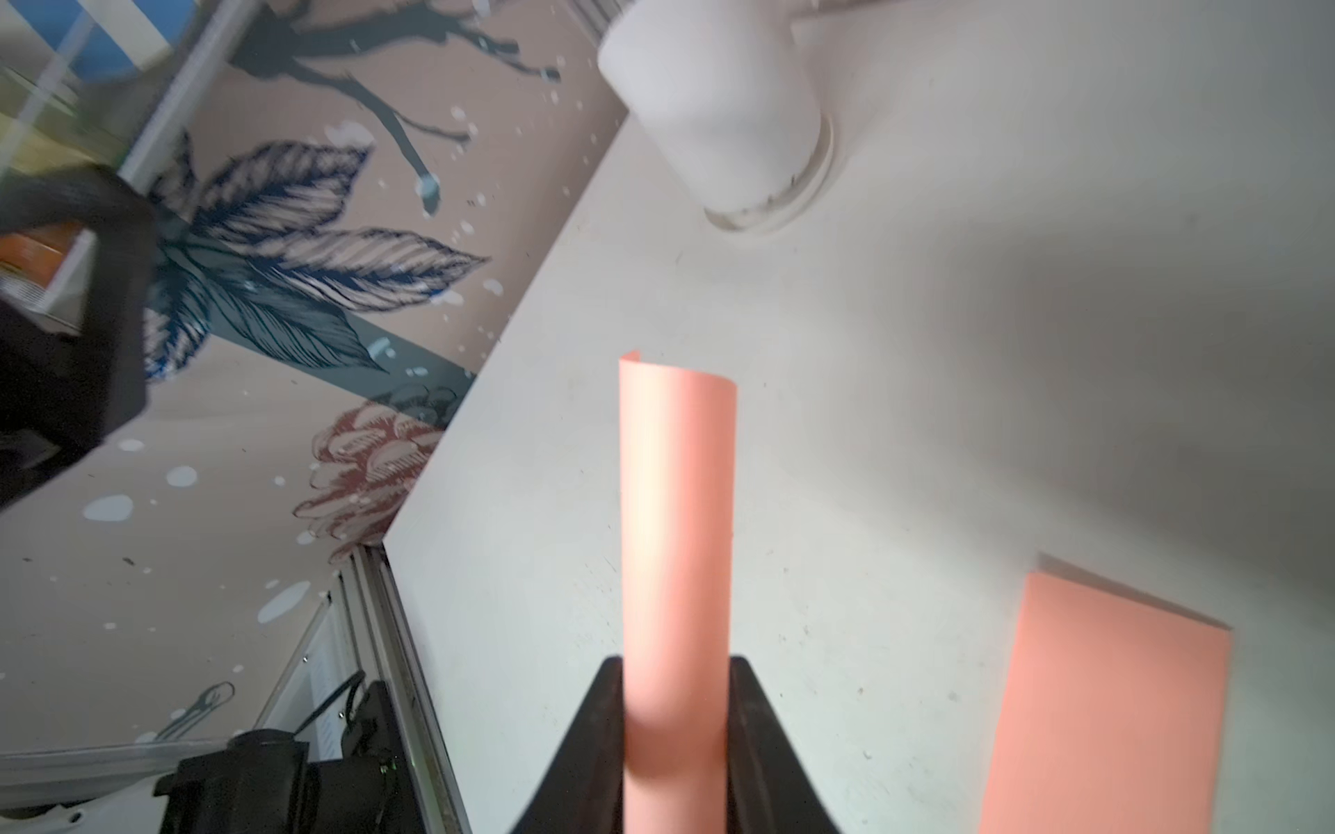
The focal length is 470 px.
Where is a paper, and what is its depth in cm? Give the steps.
Location: (678, 406)
Endpoints: (623, 593), (729, 593)
Apparent span = 729 - 623 = 106 px
Actual span ~ 1.7 cm
Depth = focal length * actual span / apparent span = 470 * 1.7 / 106 = 7.5 cm
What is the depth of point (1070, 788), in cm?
18.1
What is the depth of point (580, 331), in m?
0.496
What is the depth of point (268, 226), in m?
0.489
